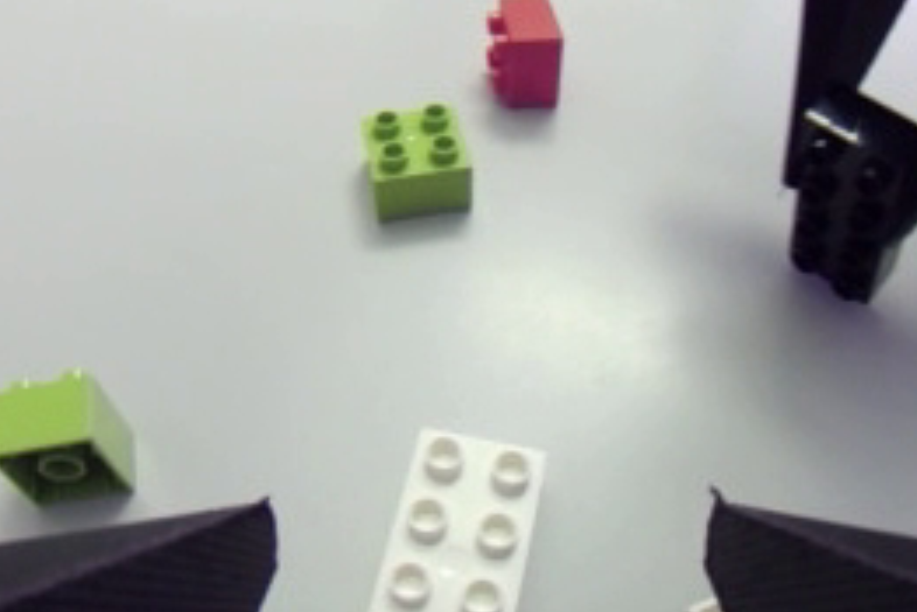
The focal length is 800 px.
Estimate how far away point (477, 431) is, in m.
0.211
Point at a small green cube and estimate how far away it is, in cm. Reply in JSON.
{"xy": [57, 431], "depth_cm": 17.2}
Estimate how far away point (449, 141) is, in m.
0.246
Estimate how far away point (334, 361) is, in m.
0.223
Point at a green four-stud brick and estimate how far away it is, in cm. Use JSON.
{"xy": [421, 159], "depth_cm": 24.5}
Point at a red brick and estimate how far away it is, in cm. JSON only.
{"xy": [523, 50], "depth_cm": 26.9}
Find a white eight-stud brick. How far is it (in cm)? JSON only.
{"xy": [449, 568], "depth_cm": 17.0}
